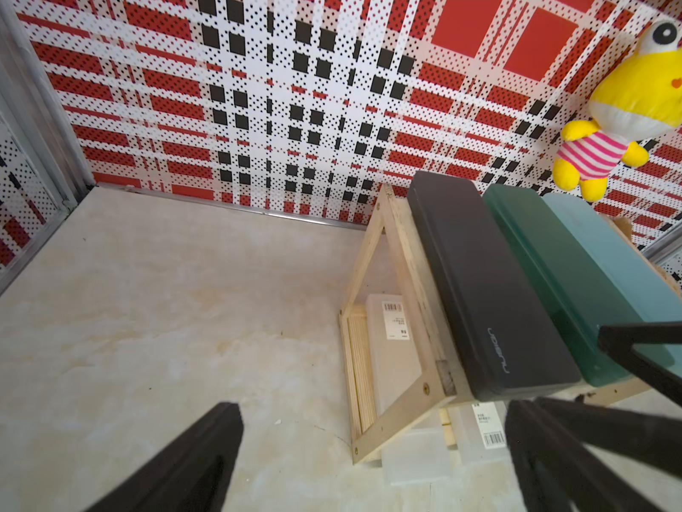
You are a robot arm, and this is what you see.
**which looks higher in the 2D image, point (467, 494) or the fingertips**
the fingertips

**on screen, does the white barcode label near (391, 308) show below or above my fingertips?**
above

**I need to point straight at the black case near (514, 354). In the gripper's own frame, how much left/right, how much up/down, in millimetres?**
right 88 millimetres, down 45 millimetres

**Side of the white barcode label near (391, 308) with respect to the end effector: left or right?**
right

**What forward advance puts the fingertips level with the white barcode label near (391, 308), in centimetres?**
27.0 centimetres

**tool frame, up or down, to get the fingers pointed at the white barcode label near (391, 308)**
down

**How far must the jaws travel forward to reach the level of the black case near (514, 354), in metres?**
0.070 metres

